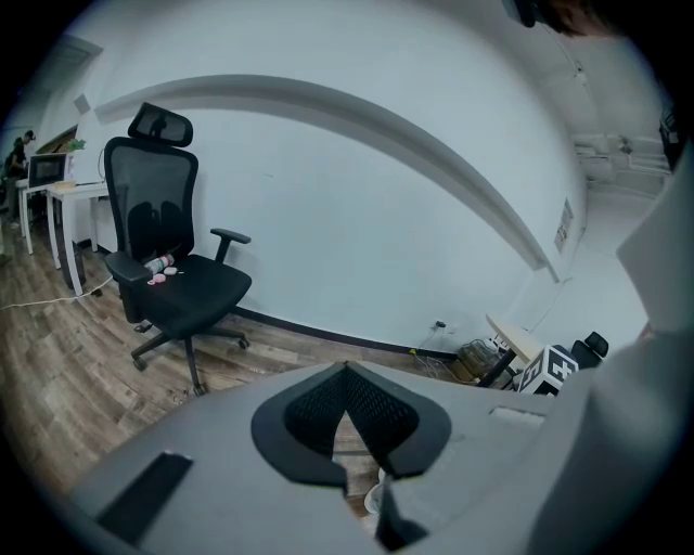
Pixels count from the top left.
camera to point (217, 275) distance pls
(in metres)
0.707m.
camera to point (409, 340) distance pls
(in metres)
1.381m.
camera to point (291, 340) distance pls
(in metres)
1.104m.
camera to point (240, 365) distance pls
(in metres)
0.773m.
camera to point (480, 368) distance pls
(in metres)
1.231m.
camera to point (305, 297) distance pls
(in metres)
1.101m.
